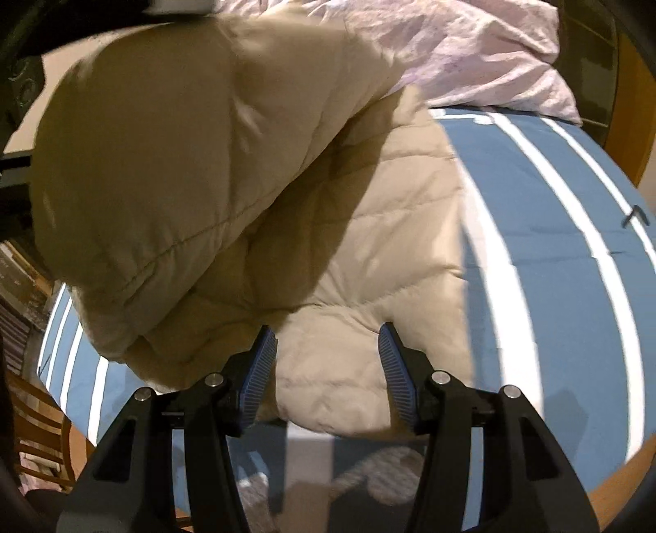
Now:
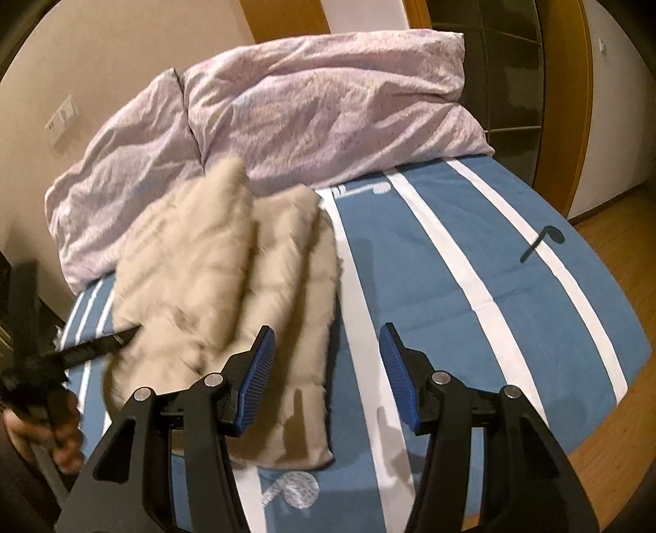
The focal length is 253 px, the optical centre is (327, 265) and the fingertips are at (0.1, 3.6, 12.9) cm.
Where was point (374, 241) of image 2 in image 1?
[488, 165]
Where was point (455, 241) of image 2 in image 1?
[567, 187]
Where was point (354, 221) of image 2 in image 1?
[462, 142]
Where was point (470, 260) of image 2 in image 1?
[585, 209]
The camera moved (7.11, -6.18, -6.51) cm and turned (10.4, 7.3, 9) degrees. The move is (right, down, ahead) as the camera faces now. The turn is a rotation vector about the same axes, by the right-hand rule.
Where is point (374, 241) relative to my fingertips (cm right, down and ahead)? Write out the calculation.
Same point in image 1: (488, 165)
Lens distortion: too large to triangulate
Estimated depth ~ 32.5 cm
Right of the camera ~ 6.2 cm
Down from the camera ~ -3.1 cm
Offset = (right, down, depth) - fingertips = (6.2, -3.1, 32.5) - (0.1, 3.6, 12.9) = (6.1, -6.7, 19.6) cm
Between the fingers? no
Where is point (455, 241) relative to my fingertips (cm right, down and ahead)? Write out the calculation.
Same point in image 1: (567, 187)
Lens distortion: too large to triangulate
Estimated depth ~ 29.0 cm
Right of the camera ~ 16.2 cm
Down from the camera ~ -3.0 cm
Offset = (right, down, depth) - fingertips = (16.2, -3.0, 29.0) - (0.1, 3.6, 12.9) = (16.1, -6.6, 16.1) cm
Between the fingers? no
